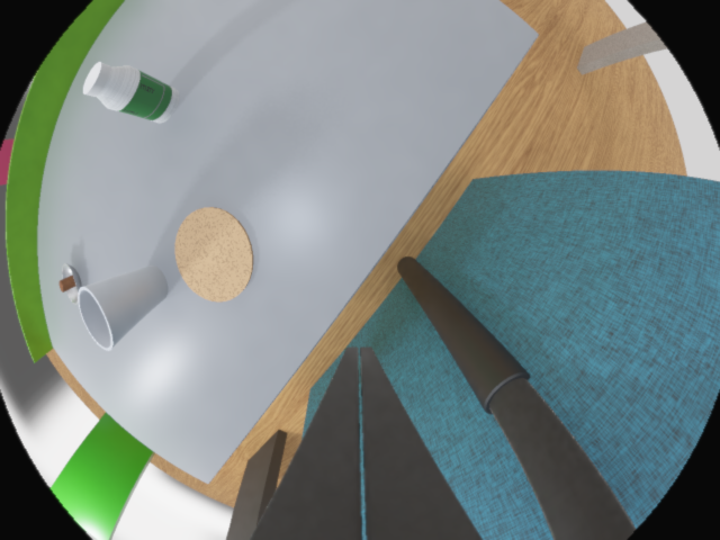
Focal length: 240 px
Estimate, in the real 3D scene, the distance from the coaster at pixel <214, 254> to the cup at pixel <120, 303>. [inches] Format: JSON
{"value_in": 4.5}
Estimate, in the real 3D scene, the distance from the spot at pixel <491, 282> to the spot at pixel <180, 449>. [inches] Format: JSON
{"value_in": 33.8}
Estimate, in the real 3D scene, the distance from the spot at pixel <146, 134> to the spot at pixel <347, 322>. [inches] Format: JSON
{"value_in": 38.0}
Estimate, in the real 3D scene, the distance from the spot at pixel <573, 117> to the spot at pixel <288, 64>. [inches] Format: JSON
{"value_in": 62.3}
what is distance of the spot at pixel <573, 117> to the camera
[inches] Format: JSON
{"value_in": 29.5}
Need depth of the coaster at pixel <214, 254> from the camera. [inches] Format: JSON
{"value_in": 8.3}
